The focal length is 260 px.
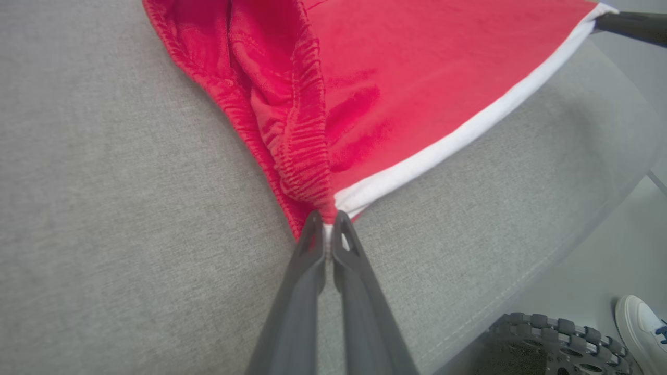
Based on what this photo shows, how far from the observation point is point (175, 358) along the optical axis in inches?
3.99

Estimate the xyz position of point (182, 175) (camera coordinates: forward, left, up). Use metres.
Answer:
(0.126, 0.077, 0.011)

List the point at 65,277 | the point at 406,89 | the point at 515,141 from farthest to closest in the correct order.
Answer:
1. the point at 515,141
2. the point at 406,89
3. the point at 65,277

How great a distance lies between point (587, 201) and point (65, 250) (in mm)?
332

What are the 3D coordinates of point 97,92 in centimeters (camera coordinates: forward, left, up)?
(12.6, 12.5, 5.5)

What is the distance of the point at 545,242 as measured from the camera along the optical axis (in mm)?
176

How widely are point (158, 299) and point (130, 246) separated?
26 mm

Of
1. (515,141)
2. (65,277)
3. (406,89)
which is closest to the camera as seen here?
(65,277)

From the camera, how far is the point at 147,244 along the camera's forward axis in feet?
0.361

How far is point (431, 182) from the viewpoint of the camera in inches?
6.53

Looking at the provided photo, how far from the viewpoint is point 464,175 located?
173 mm

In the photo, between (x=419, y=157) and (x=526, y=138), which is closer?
(x=419, y=157)

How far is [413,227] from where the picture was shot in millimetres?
154

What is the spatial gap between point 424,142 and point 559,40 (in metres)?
0.133

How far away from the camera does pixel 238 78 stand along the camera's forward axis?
0.144m

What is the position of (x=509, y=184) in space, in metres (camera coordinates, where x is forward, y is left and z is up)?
(0.182, -0.126, 0.009)

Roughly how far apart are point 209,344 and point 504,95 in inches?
8.19

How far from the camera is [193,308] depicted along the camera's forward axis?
10.9 centimetres

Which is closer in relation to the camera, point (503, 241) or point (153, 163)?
point (153, 163)

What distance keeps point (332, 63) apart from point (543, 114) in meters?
0.188

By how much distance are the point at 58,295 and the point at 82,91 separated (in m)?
0.101

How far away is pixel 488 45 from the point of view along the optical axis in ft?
0.591
